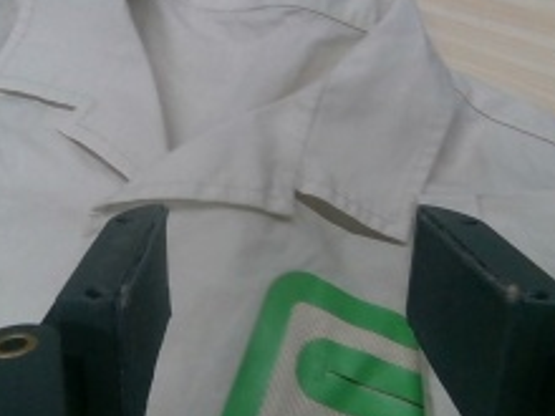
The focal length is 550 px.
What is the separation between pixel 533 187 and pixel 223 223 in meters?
0.119

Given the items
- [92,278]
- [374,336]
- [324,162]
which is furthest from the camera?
[324,162]

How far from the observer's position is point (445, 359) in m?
0.090

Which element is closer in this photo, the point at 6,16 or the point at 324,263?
the point at 324,263

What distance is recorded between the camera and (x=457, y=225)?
0.096m

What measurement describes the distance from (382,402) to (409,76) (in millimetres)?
117

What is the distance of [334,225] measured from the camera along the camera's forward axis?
0.649ft

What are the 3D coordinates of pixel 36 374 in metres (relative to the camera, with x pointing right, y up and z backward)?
(-0.027, -0.019, -0.060)

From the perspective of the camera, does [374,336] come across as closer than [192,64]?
Yes

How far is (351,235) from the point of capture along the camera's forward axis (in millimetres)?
197

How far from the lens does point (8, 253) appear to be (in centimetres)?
18.3

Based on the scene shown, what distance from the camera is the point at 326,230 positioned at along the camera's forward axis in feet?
0.645

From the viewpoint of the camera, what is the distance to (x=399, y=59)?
0.686 ft

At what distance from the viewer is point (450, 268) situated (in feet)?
0.292

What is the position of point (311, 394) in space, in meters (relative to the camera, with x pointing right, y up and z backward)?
(0.010, -0.058, -0.170)

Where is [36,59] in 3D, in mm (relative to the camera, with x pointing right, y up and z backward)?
(-99, 61, -219)

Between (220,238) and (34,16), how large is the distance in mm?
127

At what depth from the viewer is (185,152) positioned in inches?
7.26

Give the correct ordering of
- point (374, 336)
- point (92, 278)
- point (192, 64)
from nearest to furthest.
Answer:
point (92, 278) < point (374, 336) < point (192, 64)

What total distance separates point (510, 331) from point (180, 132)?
0.161 metres

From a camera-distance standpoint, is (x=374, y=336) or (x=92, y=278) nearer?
(x=92, y=278)

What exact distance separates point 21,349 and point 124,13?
0.593ft
